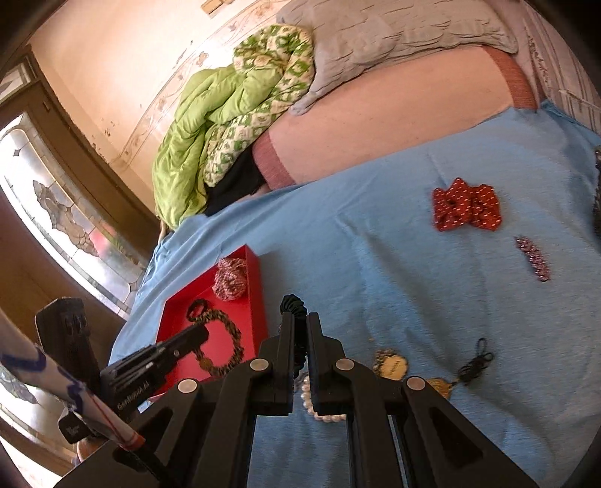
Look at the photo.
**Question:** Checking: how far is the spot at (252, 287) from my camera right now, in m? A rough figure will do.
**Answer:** 0.33

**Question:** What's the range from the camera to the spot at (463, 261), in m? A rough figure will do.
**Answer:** 0.20

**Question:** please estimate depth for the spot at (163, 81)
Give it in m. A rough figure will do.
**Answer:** 0.64

